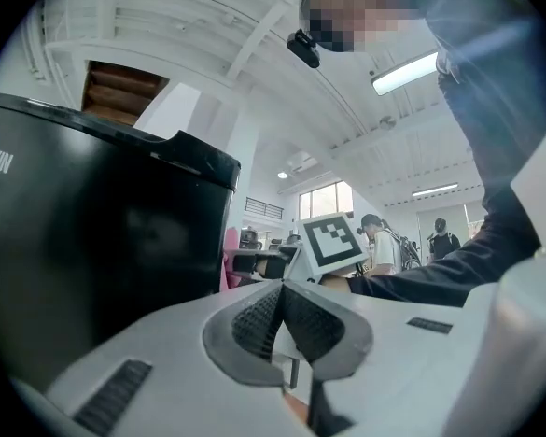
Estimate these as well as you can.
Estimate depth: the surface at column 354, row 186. 2.80 metres
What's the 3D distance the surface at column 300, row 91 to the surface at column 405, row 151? 2.15 metres
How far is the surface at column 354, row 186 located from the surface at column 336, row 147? 1.12 metres
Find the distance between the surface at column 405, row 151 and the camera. 1.78 metres
